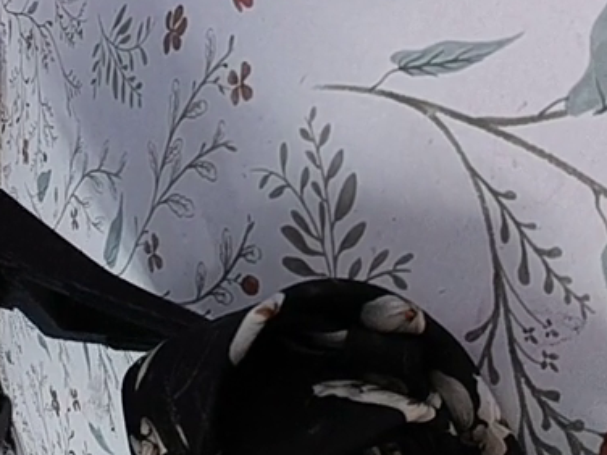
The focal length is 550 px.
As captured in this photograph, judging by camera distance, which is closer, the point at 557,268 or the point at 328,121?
the point at 557,268

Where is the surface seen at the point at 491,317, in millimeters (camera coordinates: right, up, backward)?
(35, -17, -97)

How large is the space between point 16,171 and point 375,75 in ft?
1.058

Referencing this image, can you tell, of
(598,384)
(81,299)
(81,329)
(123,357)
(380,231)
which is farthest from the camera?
(123,357)

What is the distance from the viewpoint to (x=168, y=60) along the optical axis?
7.01 inches

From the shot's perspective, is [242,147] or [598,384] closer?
[598,384]

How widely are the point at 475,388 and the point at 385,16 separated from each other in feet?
0.249

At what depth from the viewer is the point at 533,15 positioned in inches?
3.38

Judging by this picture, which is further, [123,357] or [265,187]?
[123,357]

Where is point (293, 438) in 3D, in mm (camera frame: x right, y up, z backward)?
(-1, -32, -81)

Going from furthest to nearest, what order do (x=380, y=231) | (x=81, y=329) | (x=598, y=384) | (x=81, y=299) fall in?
(x=81, y=329) → (x=81, y=299) → (x=380, y=231) → (x=598, y=384)

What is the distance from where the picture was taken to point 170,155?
180 mm

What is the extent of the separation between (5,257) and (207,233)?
60mm

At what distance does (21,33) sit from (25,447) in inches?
13.33

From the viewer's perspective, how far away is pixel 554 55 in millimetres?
84

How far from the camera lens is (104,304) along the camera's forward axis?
0.141 meters

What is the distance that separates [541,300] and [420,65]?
5.1 centimetres

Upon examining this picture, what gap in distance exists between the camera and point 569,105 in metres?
0.083

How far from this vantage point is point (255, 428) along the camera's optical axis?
8.5 cm

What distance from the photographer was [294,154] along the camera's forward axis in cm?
13.4

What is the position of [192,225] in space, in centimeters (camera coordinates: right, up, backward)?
(-3.5, 0.1, -17.1)

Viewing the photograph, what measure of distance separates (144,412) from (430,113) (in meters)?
0.081

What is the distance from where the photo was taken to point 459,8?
97 mm
